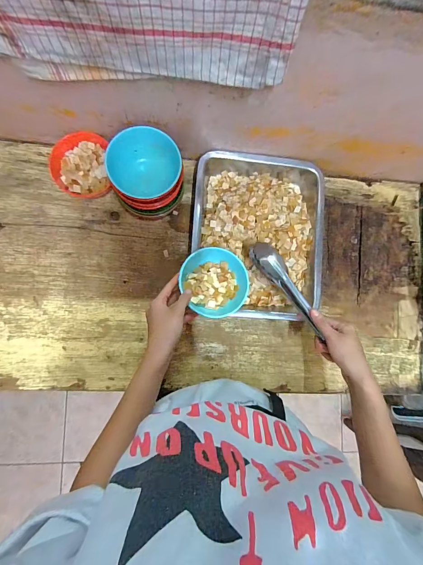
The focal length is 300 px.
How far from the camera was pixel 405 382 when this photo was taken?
60.4 centimetres

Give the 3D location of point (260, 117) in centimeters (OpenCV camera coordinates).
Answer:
(7.3, -24.9, 44.7)

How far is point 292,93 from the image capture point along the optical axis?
39.6 cm

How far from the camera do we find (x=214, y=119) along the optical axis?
1.516 ft

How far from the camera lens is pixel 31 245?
1.758ft

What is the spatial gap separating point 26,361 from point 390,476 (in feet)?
1.873

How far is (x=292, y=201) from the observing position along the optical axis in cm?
56.9

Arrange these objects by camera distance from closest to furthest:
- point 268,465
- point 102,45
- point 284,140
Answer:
point 268,465
point 102,45
point 284,140

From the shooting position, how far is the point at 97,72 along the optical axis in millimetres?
364

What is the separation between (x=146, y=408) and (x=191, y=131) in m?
0.433

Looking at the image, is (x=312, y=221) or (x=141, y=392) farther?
(x=312, y=221)

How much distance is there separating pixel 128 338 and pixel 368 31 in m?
0.532

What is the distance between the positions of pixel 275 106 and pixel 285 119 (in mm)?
33

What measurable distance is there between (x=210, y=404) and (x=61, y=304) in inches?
13.73

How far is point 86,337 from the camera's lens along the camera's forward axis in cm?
53.0

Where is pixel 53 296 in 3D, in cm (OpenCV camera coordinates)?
(-28.3, 2.5, 52.9)

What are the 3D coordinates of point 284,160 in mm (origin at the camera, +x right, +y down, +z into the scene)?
(138, -232, 565)

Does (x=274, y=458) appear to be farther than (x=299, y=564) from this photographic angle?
Yes

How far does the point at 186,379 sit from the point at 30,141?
0.535 metres

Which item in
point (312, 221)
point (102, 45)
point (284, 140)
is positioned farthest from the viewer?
point (312, 221)

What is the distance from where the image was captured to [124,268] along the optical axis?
0.551 m

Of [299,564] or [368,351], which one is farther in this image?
[368,351]

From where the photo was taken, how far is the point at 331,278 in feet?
1.970
